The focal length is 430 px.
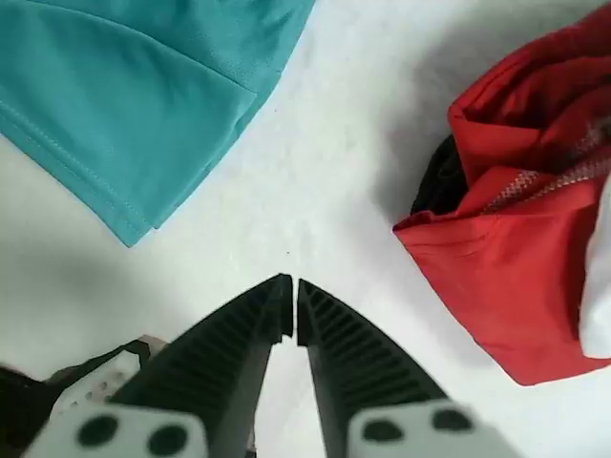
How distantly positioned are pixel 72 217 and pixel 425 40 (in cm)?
20.4

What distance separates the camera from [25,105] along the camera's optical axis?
211 mm

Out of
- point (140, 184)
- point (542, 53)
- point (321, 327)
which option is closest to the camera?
point (321, 327)

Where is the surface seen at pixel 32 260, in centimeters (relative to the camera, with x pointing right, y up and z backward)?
(-15.2, -1.7, -23.4)

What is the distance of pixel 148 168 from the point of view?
0.733ft

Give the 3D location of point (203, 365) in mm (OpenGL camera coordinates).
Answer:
(-24, -29, -93)

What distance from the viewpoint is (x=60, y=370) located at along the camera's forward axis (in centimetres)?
25.3

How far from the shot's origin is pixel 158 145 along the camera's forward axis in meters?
0.220

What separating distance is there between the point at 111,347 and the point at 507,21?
0.278 m

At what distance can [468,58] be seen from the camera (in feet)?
0.724

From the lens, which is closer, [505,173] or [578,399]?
[505,173]

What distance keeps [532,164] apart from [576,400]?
0.196 meters

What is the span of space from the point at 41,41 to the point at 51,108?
31 mm

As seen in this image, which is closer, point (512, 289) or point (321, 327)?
point (321, 327)

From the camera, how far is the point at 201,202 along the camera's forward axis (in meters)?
0.232

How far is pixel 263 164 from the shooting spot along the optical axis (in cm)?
22.8

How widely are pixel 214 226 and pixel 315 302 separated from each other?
5.13 inches

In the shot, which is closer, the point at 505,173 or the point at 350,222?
the point at 505,173

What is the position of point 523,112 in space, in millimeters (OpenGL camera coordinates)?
(94, 53, -194)

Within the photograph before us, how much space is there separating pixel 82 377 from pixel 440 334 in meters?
0.215

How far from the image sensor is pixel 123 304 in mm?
245

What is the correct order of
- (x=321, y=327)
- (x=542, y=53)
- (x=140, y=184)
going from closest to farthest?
1. (x=321, y=327)
2. (x=542, y=53)
3. (x=140, y=184)

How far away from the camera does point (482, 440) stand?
7.1 centimetres
